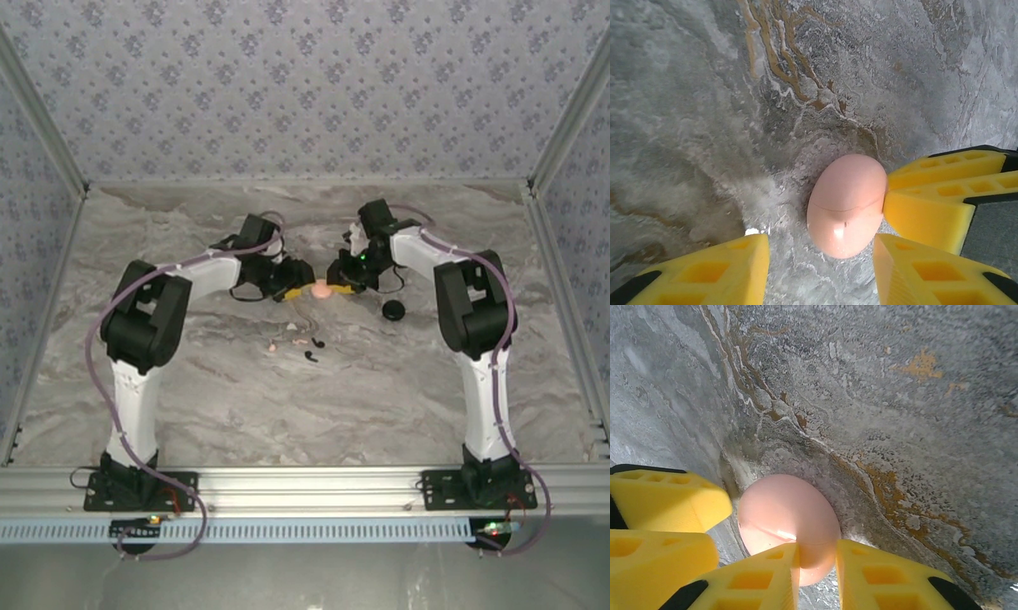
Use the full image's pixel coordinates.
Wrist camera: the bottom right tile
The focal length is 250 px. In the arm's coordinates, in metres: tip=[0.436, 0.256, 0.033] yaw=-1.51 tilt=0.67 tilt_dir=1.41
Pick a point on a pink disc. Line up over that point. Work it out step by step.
Pink disc: pixel (782, 515)
Spot straight below the gripper: (817, 551)
Gap right in the image ≈ -0.012 m
Gap up in the image ≈ 0.014 m
Image right, in the arm's axes = (cos(yaw), sin(yaw)) = (cos(-1.51), sin(-1.51)) = (0.061, -0.998)
Image up, in the arm's axes = (-sin(yaw), cos(yaw)) = (0.998, 0.061)
Move = gap right × image right + gap up × image up = -0.012 × (0.061, -0.998) + 0.014 × (0.998, 0.061) = (0.013, 0.013) m
Goal = tip + move = (0.436, 0.256) + (0.013, 0.013) = (0.449, 0.269) m
Length of the move = √(0.013² + 0.013²) = 0.018 m
Already lined up (within 0.02 m)? 0.018 < 0.02, so yes
